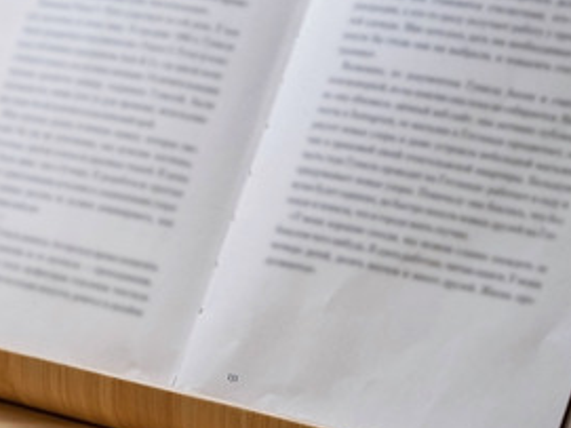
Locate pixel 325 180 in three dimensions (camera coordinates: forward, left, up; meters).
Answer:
(0.75, -0.02, 0.02)

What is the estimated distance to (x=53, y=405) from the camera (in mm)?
814

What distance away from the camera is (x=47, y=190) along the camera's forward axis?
0.83 m

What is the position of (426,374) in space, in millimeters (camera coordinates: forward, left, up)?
(710, -61, -69)

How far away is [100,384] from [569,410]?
229 millimetres

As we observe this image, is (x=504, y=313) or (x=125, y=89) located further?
(x=125, y=89)

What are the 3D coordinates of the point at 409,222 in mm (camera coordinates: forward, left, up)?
(725, -55, -4)

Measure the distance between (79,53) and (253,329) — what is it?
19 centimetres

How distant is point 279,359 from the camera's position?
0.74m

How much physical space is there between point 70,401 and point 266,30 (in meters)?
0.20

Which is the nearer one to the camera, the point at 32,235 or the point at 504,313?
the point at 504,313

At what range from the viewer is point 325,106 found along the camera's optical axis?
75 cm

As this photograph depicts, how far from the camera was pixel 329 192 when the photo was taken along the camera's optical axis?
0.74 metres

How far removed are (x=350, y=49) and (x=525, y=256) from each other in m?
0.13

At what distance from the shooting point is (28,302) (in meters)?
0.82

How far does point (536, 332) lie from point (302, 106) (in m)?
0.16

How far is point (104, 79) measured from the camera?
0.83 m

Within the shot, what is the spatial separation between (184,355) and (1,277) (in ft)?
0.40

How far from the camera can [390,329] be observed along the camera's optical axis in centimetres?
72

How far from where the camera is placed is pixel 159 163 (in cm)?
81
